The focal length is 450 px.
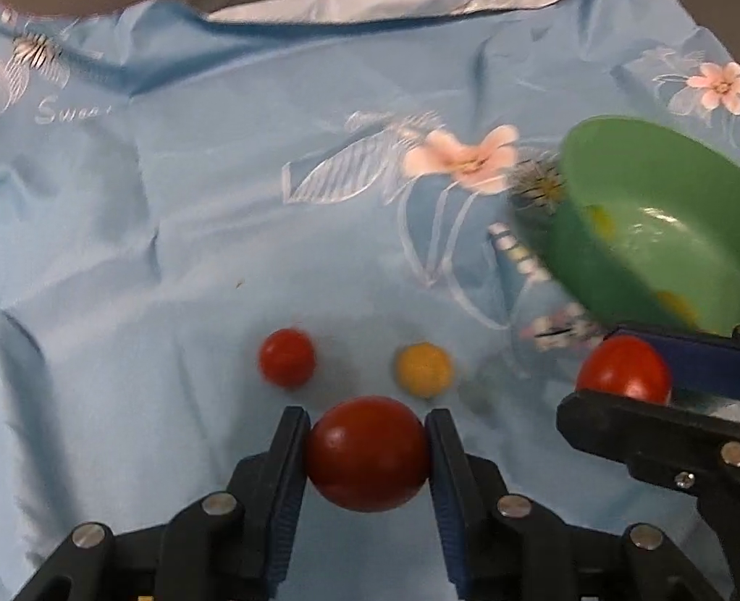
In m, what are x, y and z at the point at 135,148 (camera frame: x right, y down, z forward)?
(-0.194, -0.127, 0.316)

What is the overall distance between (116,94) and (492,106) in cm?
37.7

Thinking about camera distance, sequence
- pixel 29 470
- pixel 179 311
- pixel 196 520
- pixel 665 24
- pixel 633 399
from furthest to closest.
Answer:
1. pixel 665 24
2. pixel 179 311
3. pixel 29 470
4. pixel 633 399
5. pixel 196 520

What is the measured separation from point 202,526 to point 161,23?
0.462 m

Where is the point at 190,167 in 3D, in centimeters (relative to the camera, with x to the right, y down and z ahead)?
(-12.9, -9.6, 29.1)

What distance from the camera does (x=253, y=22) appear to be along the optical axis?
40.5 cm

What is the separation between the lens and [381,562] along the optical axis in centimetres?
15.9

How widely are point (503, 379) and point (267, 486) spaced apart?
157 mm

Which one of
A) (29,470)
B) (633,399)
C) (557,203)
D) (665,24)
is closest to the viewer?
(633,399)

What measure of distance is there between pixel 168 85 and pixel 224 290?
30.7 cm

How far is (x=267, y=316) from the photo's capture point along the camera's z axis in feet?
0.762

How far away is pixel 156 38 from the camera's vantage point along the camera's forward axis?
1.161 feet

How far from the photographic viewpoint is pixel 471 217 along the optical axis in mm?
242

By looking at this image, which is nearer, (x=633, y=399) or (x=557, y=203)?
(x=633, y=399)

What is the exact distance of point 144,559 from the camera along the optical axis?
0.062 m

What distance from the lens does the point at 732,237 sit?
25.3 centimetres

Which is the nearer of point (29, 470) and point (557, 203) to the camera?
point (29, 470)

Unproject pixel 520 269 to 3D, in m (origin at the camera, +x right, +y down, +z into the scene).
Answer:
(0.078, -0.017, 0.221)

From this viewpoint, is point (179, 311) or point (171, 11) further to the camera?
point (171, 11)

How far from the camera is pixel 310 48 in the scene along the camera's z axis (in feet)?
1.479

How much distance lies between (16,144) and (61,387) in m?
0.289

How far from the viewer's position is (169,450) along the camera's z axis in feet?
0.599

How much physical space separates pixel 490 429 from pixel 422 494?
0.045 meters
